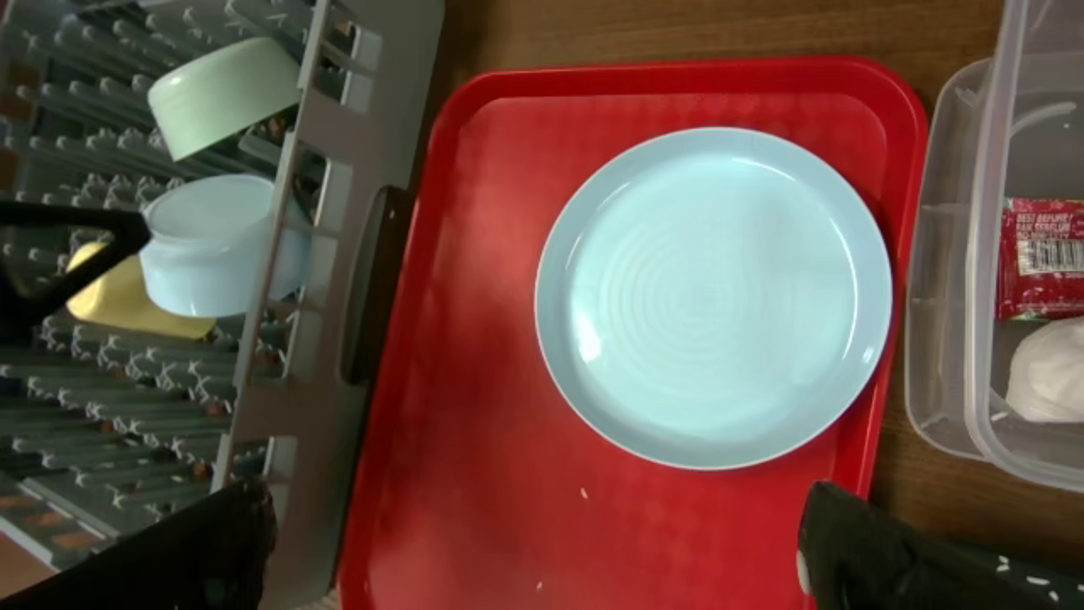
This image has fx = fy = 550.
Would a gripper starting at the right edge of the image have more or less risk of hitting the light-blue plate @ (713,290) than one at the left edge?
More.

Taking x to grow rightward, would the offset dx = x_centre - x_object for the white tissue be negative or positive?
Negative.

